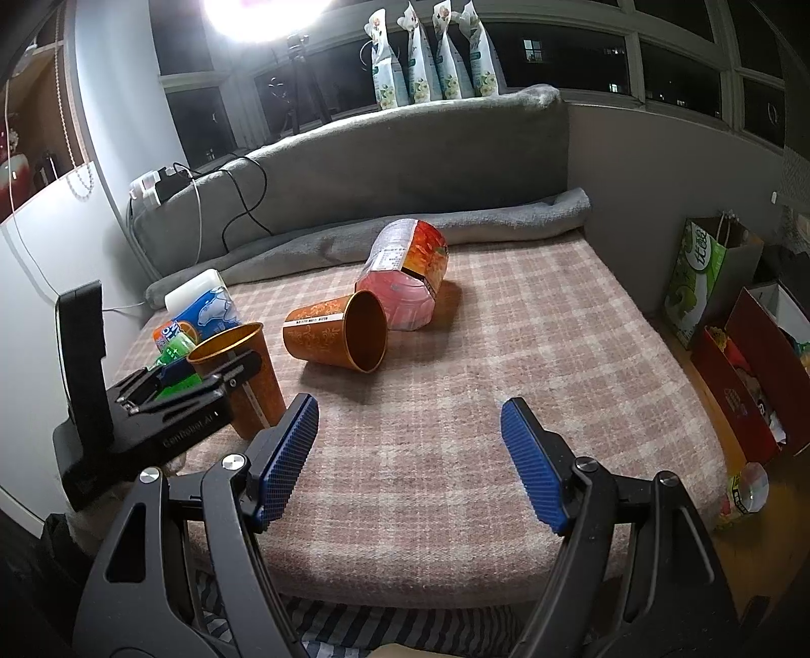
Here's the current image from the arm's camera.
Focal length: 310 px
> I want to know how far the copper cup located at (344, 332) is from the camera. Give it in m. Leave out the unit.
0.244
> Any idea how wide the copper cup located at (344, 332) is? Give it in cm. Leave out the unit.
5.9
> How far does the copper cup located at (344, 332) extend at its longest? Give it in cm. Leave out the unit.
9.8
